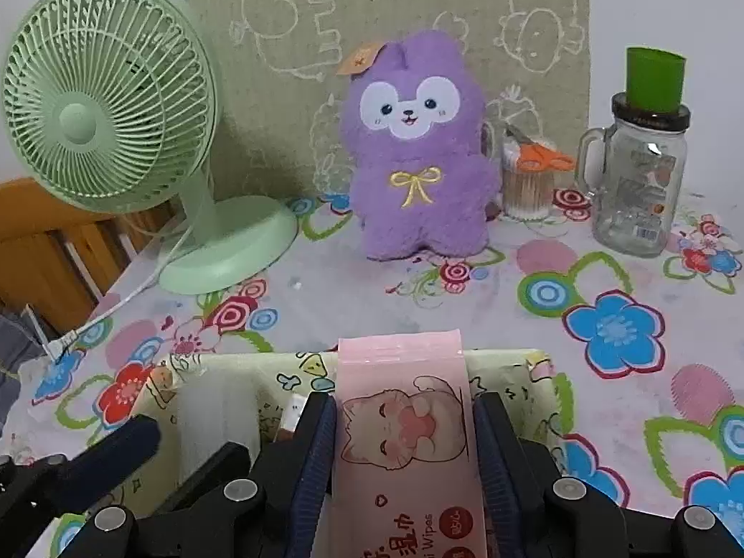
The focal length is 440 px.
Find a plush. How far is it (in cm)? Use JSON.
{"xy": [425, 182], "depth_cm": 37.3}
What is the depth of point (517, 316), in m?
0.340
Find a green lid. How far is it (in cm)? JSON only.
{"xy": [656, 72], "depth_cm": 27.6}
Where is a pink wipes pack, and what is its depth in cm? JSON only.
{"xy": [405, 474], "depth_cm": 11.0}
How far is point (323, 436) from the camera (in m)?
0.103
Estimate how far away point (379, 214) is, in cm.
39.0
